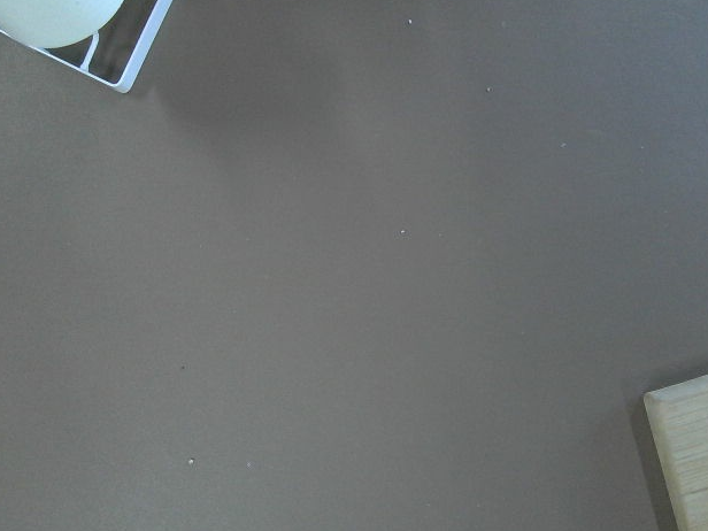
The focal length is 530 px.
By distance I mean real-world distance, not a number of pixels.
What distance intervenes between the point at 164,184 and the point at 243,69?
0.296 feet

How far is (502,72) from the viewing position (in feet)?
1.135

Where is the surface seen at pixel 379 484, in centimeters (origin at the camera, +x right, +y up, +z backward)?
(1.7, -14.5, -35.3)

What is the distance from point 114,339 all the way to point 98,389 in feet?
0.114

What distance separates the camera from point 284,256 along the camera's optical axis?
13.76 inches

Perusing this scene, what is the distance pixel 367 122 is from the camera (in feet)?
1.139

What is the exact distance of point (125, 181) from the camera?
13.74 inches

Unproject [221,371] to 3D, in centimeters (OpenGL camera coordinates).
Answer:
(-8.7, -7.0, -35.1)

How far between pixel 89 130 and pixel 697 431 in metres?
0.435

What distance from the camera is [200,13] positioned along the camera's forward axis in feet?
1.136

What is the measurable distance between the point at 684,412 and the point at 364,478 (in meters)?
0.208

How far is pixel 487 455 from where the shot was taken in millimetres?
352

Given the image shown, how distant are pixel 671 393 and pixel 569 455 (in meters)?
0.076

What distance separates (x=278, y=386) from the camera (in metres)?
0.351

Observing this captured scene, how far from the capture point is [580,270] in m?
0.349

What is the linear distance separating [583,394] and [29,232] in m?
0.380

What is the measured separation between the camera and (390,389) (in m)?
0.351

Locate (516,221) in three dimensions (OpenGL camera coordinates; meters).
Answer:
(0.106, 0.029, -0.348)
